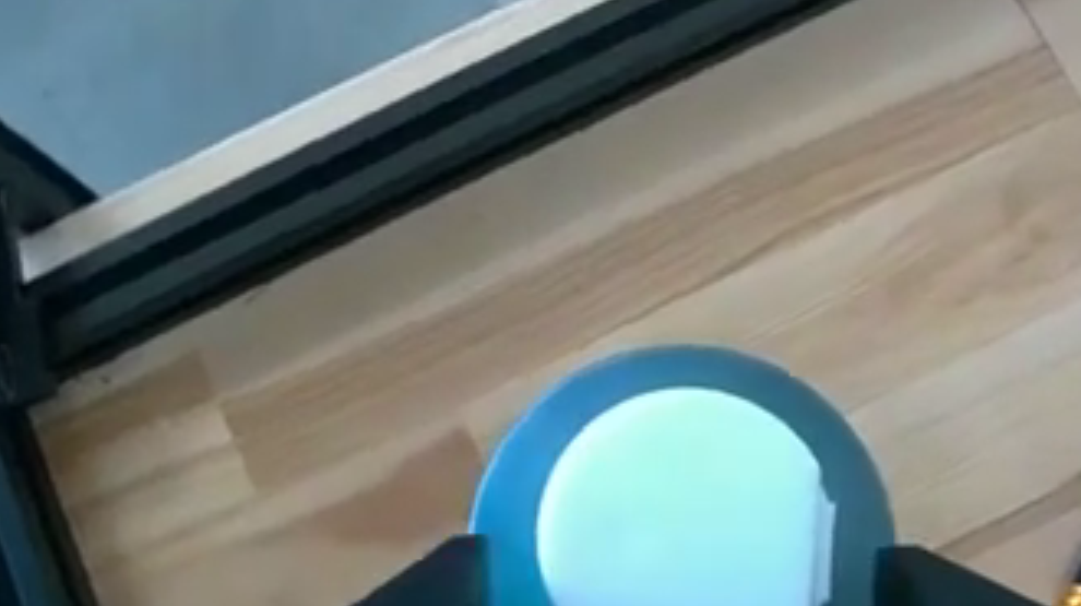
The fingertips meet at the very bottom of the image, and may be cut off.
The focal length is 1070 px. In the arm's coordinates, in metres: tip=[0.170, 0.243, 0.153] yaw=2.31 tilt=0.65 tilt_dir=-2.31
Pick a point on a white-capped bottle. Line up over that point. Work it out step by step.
White-capped bottle: at (682, 558)
Going straight down, the gripper lands at: (687, 584)
Gap right in the image ≈ 0.000 m
Gap up in the image ≈ 0.001 m
Image right, in the arm's axes = (cos(yaw), sin(yaw)) = (cos(2.31), sin(2.31)) = (-0.674, 0.739)
Image up, in the arm's axes = (-sin(yaw), cos(yaw)) = (-0.739, -0.674)
Move = gap right * image right + gap up * image up = 0.000 * (-0.674, 0.739) + 0.001 * (-0.739, -0.674) = (-0.001, -0.001) m
Target = tip + move = (0.170, 0.243) + (-0.001, -0.001) = (0.169, 0.242) m
Length of the move = sqrt((-0.001)^2 + (-0.001)^2) = 0.001 m
Lined up to begin with (within 0.02 m)? 0.001 < 0.02, so yes
